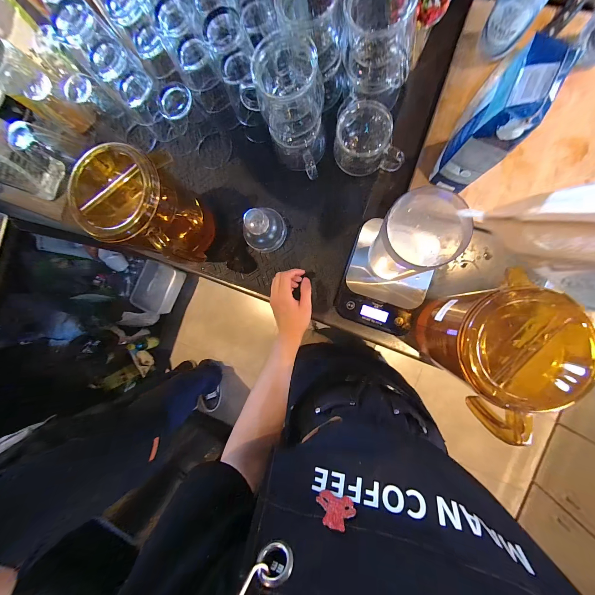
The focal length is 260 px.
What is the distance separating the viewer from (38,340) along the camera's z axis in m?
1.249

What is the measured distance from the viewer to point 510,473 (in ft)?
3.996

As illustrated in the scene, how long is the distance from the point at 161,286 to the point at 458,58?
1316 mm

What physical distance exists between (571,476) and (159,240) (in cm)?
169.3

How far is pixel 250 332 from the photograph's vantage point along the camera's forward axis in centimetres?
153.9

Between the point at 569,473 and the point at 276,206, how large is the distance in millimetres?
1574

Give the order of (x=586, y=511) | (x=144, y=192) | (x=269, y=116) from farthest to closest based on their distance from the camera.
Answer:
1. (x=586, y=511)
2. (x=269, y=116)
3. (x=144, y=192)

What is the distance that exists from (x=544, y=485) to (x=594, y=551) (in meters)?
0.239

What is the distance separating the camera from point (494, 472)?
1.210 m

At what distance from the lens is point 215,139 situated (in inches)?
22.60

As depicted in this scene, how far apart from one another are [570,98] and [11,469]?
4.163 ft

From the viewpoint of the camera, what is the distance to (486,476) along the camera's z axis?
3.974 feet

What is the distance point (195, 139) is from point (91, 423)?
77.4cm

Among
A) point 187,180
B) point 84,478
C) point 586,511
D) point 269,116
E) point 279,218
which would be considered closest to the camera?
point 269,116

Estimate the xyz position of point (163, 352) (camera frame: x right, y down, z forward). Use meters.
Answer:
(-0.714, 0.291, 1.364)

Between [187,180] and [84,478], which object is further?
[84,478]

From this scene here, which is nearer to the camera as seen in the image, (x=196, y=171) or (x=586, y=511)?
(x=196, y=171)

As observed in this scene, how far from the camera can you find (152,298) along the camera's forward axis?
1.258 metres

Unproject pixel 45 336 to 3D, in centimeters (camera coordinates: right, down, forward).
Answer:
(-126.3, 19.4, 128.4)

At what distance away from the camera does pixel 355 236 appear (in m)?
0.516

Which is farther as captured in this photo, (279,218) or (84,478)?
(84,478)

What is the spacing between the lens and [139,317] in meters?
1.229

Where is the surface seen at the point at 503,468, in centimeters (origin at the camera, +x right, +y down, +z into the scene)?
(97.6, 81.3, 121.7)
